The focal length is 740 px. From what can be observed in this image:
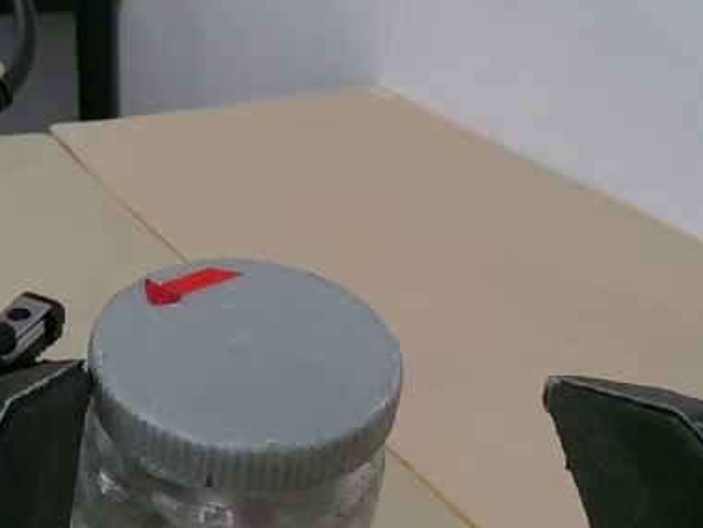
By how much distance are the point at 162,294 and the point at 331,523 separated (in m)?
0.043

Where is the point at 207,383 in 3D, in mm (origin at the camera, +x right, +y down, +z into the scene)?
(-19, 16, 94)

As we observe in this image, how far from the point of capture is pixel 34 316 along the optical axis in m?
0.169

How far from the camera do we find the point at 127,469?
101 mm

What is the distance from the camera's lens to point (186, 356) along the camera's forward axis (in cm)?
9.8

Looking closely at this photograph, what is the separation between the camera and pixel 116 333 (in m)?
0.099

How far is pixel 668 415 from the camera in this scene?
3.10 inches

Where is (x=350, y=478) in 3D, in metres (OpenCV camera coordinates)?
(0.000, 0.032, 0.108)

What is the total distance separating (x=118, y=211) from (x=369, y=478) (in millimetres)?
460

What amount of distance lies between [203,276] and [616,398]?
0.063m

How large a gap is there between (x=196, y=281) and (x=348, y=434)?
1.36 inches

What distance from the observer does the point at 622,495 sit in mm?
86

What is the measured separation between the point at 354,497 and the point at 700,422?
53 mm

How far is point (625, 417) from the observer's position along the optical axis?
0.086 m

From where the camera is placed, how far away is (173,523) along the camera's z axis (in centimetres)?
10.2

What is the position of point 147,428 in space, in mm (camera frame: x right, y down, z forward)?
(-26, 21, 91)

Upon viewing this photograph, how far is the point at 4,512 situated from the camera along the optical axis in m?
0.064
